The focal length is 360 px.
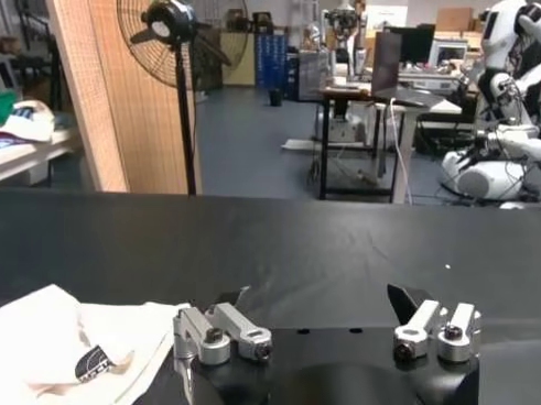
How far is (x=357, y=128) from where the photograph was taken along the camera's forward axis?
12.329 ft

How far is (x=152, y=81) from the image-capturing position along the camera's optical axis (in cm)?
183.4

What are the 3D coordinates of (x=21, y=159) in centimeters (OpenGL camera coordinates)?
(-62.0, 10.8, -96.2)

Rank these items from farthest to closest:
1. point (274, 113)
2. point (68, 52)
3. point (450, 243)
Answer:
point (274, 113) > point (68, 52) > point (450, 243)

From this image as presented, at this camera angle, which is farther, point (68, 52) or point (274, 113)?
point (274, 113)

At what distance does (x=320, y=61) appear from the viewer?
5828 mm

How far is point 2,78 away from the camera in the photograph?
100.36 inches

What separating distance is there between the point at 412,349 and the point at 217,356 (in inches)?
3.15

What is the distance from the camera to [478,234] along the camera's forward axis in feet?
1.687

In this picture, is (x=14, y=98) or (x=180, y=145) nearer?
(x=14, y=98)

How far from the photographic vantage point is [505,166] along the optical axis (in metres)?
2.410

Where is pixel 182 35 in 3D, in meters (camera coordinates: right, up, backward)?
(-0.303, 0.579, -1.294)

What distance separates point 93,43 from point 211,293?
1.270m

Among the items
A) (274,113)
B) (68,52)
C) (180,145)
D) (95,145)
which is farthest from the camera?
(274,113)

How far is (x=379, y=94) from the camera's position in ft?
5.060

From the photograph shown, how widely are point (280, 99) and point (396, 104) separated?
180.57 inches

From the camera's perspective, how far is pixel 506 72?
227.1cm

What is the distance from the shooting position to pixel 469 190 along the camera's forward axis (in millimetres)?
2476

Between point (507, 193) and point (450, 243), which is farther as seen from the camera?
point (507, 193)

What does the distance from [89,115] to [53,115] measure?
0.397 ft

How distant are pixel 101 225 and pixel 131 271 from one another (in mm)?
144

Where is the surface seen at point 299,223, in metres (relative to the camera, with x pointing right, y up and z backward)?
(0.045, -0.033, -0.559)

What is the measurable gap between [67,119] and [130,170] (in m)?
0.871
